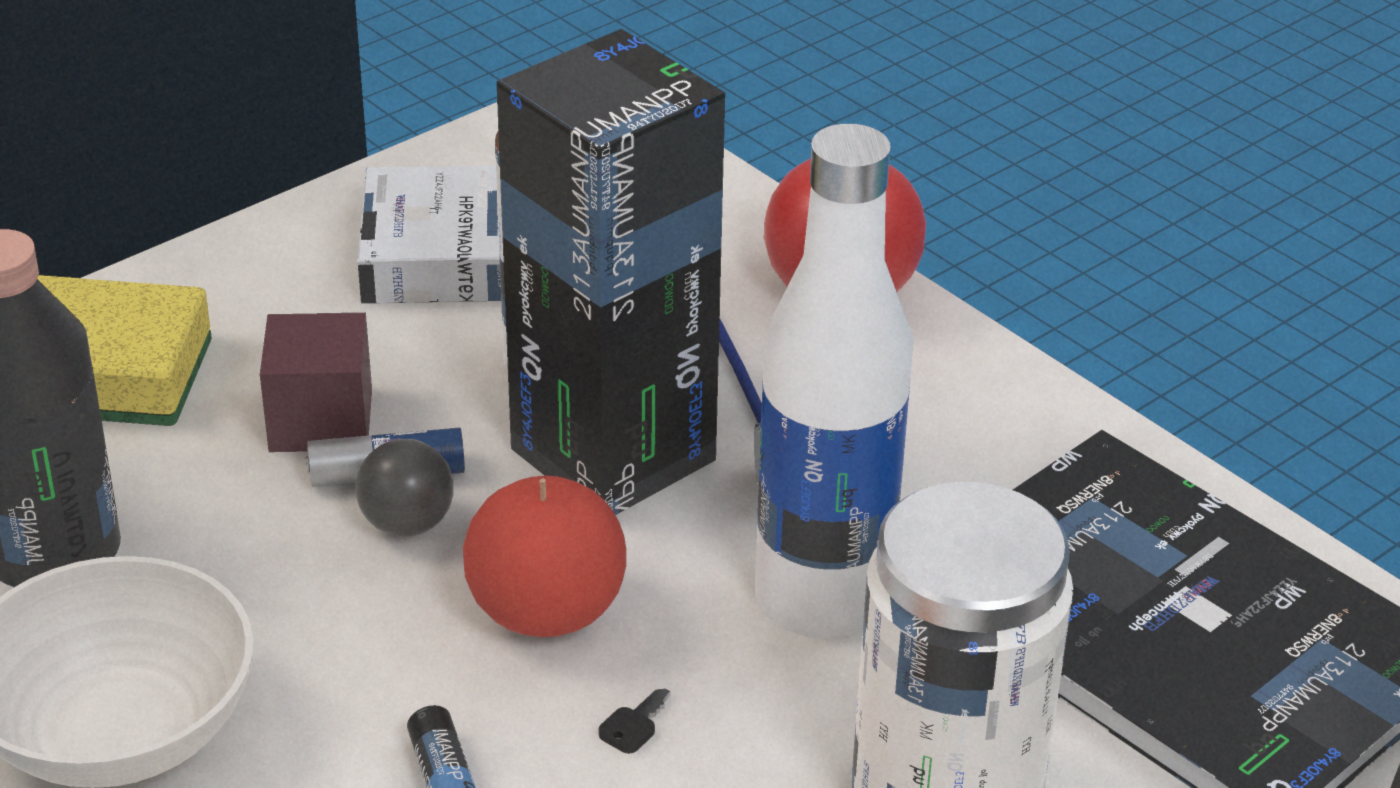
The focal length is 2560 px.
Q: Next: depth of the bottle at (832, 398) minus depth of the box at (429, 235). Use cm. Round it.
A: Approximately -27 cm.
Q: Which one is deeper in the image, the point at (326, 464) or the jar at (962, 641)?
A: The point at (326, 464) is further.
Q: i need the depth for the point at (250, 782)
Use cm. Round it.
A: I'd say 102 cm.
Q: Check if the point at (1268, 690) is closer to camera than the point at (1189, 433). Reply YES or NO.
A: YES
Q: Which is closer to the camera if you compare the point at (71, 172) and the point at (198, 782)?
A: Going with the point at (198, 782).
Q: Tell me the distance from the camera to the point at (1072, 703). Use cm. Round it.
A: Somewhere near 106 cm.
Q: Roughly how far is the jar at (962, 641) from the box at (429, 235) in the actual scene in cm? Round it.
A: Around 46 cm.
